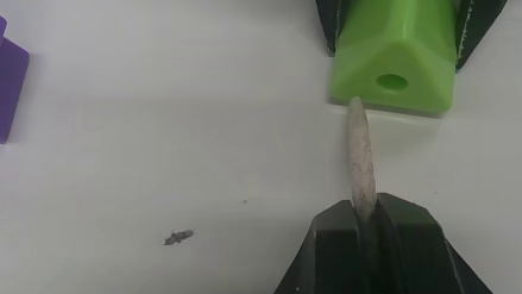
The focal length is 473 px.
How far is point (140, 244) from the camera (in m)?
0.115
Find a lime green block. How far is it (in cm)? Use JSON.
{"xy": [398, 47], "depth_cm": 10.2}
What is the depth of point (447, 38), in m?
0.114
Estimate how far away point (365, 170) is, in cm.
10.9
